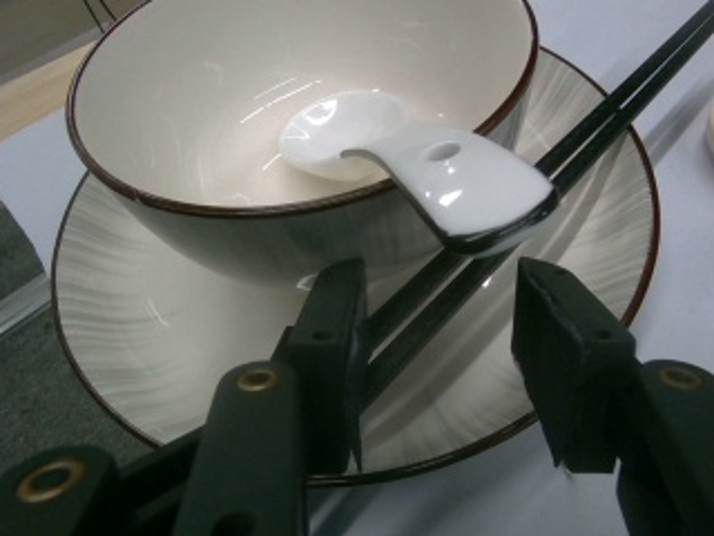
What depth would a depth sensor at the camera report for the plate at <146, 336>? -> 154 mm
Is the white ceramic spoon at <425, 157> farther from the camera than the point at <315, 123>, or is it the other way around? -> The point at <315, 123>
Estimate depth: the bowl at <201, 101>. -> 158 mm
From the camera, how far is the point at <23, 106>? -> 315 mm
